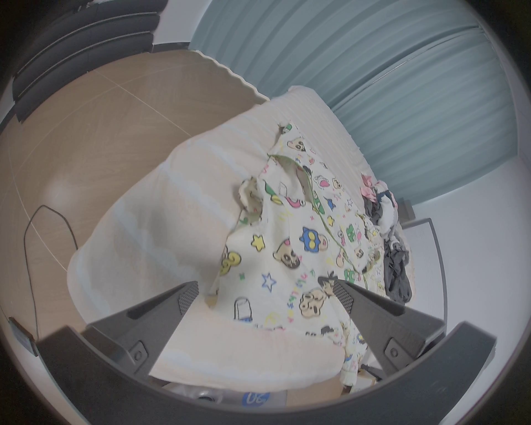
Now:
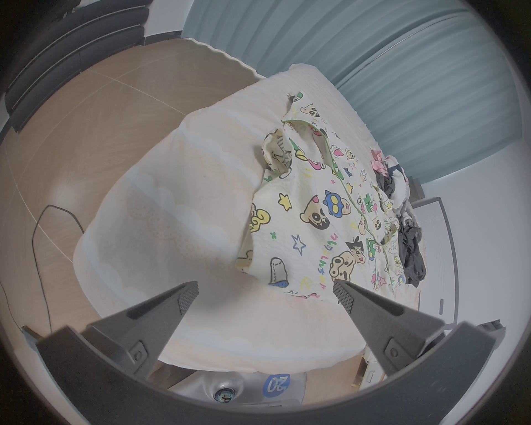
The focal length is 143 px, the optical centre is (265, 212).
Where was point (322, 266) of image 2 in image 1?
[292, 301]
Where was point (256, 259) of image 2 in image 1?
[222, 299]
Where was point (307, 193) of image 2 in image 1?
[279, 236]
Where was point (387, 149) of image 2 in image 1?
[380, 171]
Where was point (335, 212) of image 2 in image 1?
[311, 248]
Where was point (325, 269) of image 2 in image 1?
[295, 303]
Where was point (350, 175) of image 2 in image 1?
[333, 207]
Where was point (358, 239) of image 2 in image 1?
[333, 273]
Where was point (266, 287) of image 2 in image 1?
[232, 321]
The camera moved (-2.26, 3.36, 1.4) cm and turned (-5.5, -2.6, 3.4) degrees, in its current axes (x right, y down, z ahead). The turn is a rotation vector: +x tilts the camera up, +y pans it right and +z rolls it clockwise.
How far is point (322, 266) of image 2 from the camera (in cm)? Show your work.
Same point in image 1: (292, 301)
Lens distortion: too large to triangulate
Depth ~ 16.9 cm
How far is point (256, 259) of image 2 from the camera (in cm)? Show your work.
Same point in image 1: (222, 299)
Lens distortion: too large to triangulate
Depth ~ 12.2 cm
